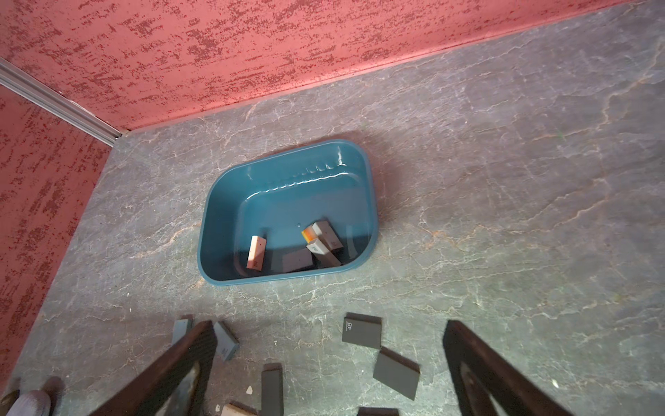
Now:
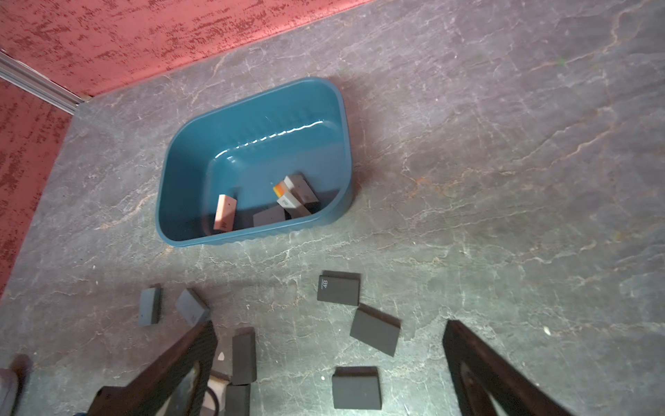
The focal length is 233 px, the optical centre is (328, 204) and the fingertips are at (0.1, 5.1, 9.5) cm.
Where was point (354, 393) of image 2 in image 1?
out of view
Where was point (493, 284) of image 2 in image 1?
[505, 336]
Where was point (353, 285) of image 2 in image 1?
[376, 329]
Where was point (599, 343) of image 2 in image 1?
[603, 398]
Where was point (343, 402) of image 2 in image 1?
out of view
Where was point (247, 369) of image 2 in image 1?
[275, 405]
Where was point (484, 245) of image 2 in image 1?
[495, 298]
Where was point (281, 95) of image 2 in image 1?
[312, 152]
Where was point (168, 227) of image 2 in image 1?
[208, 267]
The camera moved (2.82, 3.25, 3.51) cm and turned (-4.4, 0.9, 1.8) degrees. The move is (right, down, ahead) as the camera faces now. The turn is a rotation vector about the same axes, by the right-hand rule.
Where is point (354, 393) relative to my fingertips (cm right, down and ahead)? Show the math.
Same point in image 1: out of view, so can't triangulate
Depth by eye ~ 21.6 cm
Right of the camera ~ 2.4 cm
Down from the camera ~ 16.4 cm
Offset = (right, down, depth) - fingertips = (2.4, 16.4, 21.6) - (0.1, 5.1, 9.5) = (2.3, 11.3, 12.1) cm
If I closed now, would that point be between the fingertips? no
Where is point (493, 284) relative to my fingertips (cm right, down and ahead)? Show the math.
Same point in image 1: (505, 336)
Lens distortion: small, but non-square pixels can throw off triangulation
Depth by eye ~ 21.6 cm
Right of the camera ~ 15.4 cm
Down from the camera ~ 7.0 cm
Offset = (right, down, depth) - fingertips = (15.4, 7.0, 21.6) - (0.1, 5.1, 9.5) = (15.3, 1.9, 12.1) cm
If I closed now, would that point be between the fingertips? no
